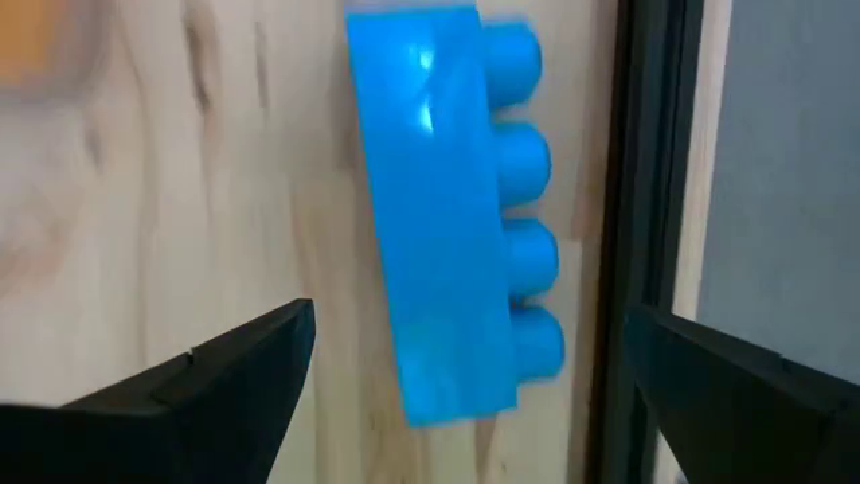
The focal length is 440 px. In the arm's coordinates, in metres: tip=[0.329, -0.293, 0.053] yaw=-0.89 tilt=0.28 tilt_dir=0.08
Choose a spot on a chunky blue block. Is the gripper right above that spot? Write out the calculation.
Chunky blue block: at (464, 262)
Going straight down, the gripper lands at: (448, 287)
Gap right in the image ≈ 0.006 m
Gap up in the image ≈ 0.008 m
Image right, in the arm's axes = (cos(yaw), sin(yaw)) = (cos(-0.89), sin(-0.89)) = (0.629, -0.777)
Image up, in the arm's axes = (-sin(yaw), cos(yaw)) = (0.777, 0.629)
Move = gap right × image right + gap up × image up = 0.006 × (0.629, -0.777) + 0.008 × (0.777, 0.629) = (0.010, 0.000) m
Target = tip + move = (0.329, -0.293) + (0.010, 0.000) = (0.339, -0.293) m
Length of the move = √(0.010² + 0.000²) = 0.010 m
Lined up (within 0.02 m)? 0.010 < 0.02, so yes
